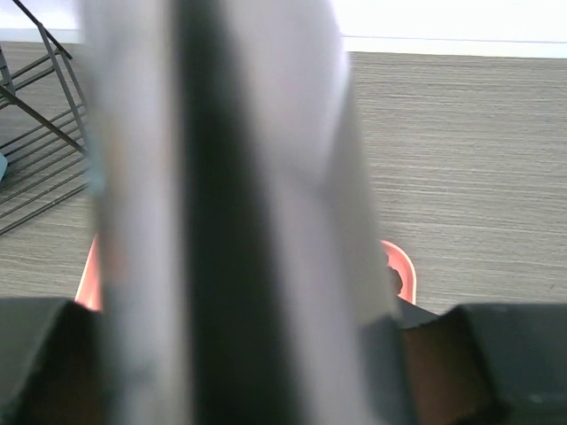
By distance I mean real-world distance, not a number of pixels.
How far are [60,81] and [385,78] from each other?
37.3 cm

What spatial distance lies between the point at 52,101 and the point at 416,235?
0.436 metres

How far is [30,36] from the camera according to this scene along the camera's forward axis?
44.4 cm

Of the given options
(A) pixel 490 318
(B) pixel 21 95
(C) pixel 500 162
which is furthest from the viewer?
(B) pixel 21 95

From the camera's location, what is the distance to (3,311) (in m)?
0.034

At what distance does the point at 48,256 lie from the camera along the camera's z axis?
0.350 m

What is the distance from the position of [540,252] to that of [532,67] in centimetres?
20.4

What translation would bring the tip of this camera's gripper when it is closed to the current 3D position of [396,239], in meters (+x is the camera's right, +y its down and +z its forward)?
(0.107, 0.008, 0.175)

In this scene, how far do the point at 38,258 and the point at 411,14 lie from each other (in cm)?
47.3

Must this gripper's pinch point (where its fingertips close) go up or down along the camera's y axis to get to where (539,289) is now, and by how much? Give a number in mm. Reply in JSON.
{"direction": "down", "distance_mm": 50}

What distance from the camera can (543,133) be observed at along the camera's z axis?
0.344 meters

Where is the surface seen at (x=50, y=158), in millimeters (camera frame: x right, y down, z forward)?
(-262, -60, 384)

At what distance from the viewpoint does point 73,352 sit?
0.039m

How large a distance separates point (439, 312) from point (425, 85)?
23.7 cm

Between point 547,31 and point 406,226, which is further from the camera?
point 547,31

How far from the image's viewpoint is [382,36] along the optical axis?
1.307 ft

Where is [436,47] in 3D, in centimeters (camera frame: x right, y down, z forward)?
(17.0, -18.5, 38.7)

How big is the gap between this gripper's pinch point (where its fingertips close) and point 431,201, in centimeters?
23.5

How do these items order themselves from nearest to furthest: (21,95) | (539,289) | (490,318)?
(490,318) < (539,289) < (21,95)

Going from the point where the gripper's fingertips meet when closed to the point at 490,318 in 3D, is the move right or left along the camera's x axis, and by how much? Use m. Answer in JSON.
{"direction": "right", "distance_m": 0.023}

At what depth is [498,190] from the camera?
0.330 meters

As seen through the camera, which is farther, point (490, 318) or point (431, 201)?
point (431, 201)

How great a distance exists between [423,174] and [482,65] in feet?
0.494

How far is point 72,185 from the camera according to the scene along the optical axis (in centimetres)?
37.1

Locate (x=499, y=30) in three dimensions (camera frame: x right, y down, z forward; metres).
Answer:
(0.238, -0.202, 0.381)

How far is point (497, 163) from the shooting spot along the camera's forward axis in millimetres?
338

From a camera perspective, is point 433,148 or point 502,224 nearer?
point 502,224
